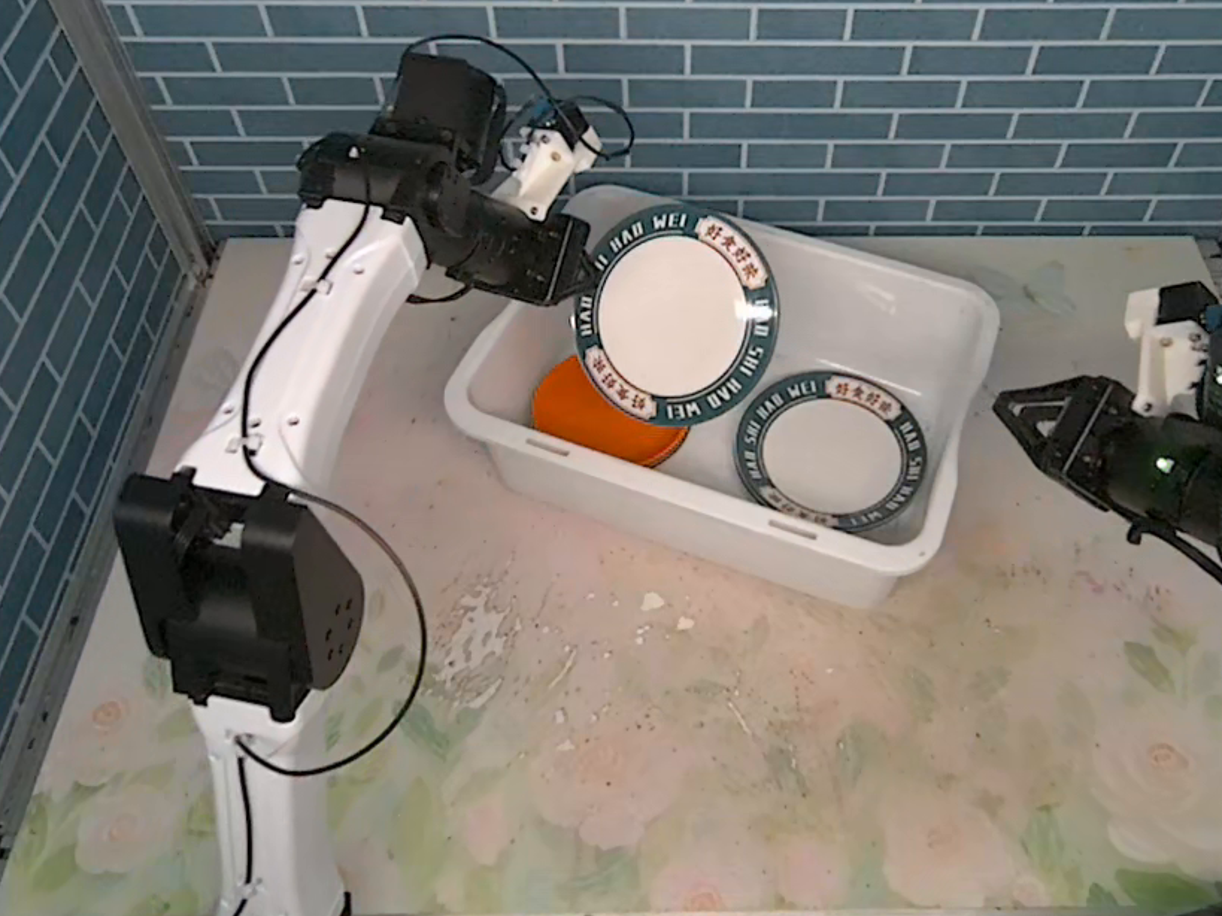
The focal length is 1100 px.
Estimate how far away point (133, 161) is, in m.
1.15
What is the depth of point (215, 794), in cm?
59.6
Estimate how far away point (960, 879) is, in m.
0.82
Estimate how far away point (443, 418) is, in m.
0.92
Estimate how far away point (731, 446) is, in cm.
105.0
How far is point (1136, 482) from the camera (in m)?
0.63
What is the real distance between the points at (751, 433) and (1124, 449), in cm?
45.6
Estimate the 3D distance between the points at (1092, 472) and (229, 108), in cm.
91.7
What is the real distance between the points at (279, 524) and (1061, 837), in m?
0.65
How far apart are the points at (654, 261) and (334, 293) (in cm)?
34.6
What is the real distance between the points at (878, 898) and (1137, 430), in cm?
41.4
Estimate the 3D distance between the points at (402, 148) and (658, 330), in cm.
53.9
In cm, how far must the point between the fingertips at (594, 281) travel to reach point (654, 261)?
5.1
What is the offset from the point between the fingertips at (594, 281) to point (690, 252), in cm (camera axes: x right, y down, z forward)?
7.6, -2.5, 3.5
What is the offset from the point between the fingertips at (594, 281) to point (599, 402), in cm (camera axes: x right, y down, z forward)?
0.4, 9.6, -0.1
